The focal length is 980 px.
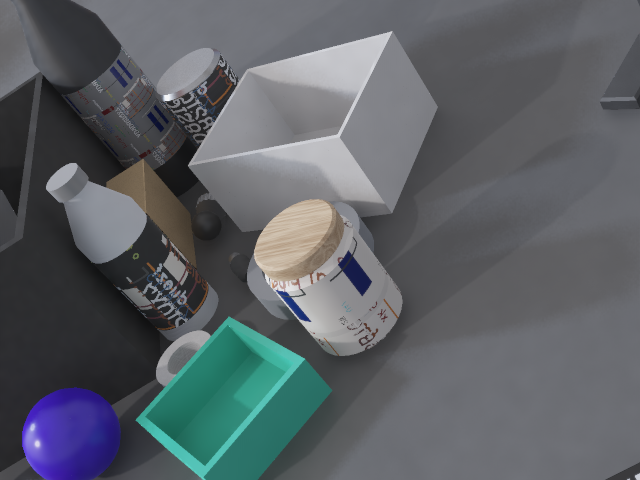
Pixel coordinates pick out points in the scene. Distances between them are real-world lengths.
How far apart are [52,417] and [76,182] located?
0.576 feet

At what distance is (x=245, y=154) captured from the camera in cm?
80.4

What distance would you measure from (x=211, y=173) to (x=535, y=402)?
0.370 metres

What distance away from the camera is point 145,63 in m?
1.312

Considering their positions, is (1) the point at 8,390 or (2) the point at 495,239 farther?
(1) the point at 8,390

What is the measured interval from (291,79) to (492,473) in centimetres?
45.3

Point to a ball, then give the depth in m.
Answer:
(71, 435), 0.714 m

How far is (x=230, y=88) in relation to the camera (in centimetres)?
92.0

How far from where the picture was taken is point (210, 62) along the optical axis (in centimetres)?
90.9

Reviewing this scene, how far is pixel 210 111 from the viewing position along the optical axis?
36.00 inches

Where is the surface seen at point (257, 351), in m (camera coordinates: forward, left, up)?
(0.740, 0.047, -0.084)

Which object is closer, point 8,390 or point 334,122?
point 8,390

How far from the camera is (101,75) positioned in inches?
36.21

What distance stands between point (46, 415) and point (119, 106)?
13.23 inches

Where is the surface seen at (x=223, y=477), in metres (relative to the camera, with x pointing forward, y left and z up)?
(0.648, 0.064, -0.157)

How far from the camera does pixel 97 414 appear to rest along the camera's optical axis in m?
0.730

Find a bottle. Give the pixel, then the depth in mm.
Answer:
[134, 254], 770 mm

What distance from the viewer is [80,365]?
78.5cm

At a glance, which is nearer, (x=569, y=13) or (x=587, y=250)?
(x=587, y=250)
